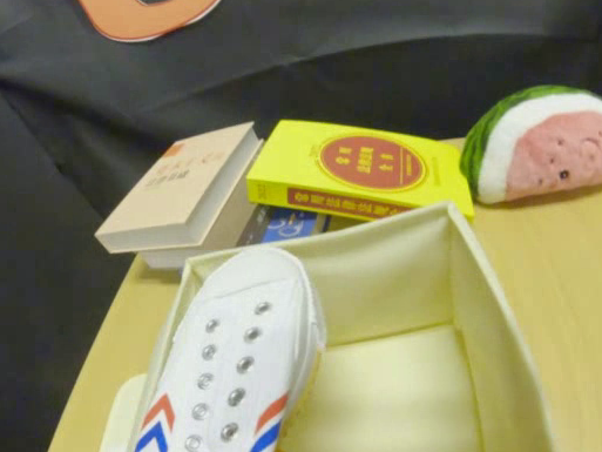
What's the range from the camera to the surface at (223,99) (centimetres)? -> 69.7 centimetres
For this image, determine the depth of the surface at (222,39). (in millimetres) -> 624 millimetres
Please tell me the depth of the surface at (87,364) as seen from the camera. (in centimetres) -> 41.7 centimetres
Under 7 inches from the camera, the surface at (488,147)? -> no
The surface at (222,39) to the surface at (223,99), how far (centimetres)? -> 14.3 centimetres
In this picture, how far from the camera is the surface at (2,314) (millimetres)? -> 580 millimetres
